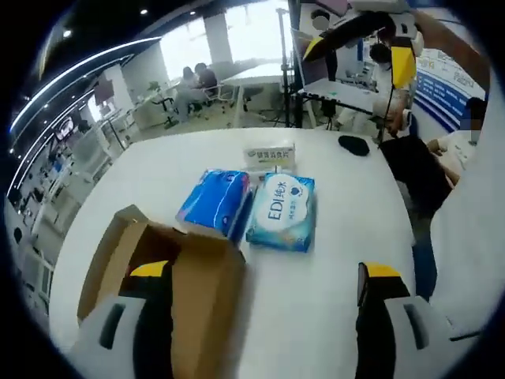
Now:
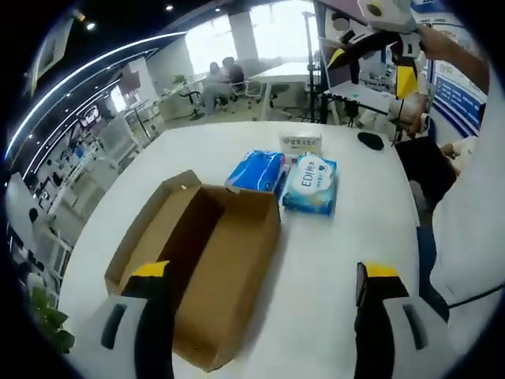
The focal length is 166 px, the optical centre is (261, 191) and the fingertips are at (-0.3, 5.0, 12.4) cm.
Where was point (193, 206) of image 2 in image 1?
[144, 245]
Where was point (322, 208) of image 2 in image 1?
[297, 245]
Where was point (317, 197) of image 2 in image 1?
[290, 233]
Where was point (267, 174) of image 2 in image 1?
[226, 204]
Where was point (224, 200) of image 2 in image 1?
[178, 238]
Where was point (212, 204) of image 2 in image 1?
[166, 242]
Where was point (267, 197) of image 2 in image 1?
[221, 242]
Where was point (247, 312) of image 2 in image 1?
[215, 360]
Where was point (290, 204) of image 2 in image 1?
[255, 240]
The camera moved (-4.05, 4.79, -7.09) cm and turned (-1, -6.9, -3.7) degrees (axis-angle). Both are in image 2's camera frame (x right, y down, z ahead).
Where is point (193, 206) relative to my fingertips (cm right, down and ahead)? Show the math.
In image 1: (144, 245)
Lens distortion: too large to triangulate
Depth ≈ 30.0 cm
Right of the camera ≈ -13.0 cm
Down from the camera ≈ 3.0 cm
Offset = (right, down, depth) − fingertips = (-13.0, 3.0, 30.0) − (-0.3, 5.0, 12.4) = (-12.7, -2.0, 17.6) cm
Between the fingers? no
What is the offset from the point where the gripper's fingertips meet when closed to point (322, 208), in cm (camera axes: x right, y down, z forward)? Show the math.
In image 1: (297, 245)
Lens distortion: small
With the camera's turn undone = (297, 245) rotated by (1, 6.9, 3.7) degrees = (315, 246)
Shift in y = 246 − 208 = 38 px
Pixels from centre = 246 − 191 = 55 px
Depth = (focal length × move down − pixels from centre × move ahead) ÷ shift = (166 × 4.79 − 55 × (-7.09)) ÷ 38 = (795.14 − (-389.95)) ÷ 38 = 1185.09 ÷ 38 = 31.2 cm
Right of the camera ≈ 12.0 cm
Down from the camera ≈ 3.4 cm
Offset = (right, down, depth) − fingertips = (12.0, 3.4, 31.2) − (-0.3, 5.0, 12.4) = (12.3, -1.6, 18.8) cm
Between the fingers? no
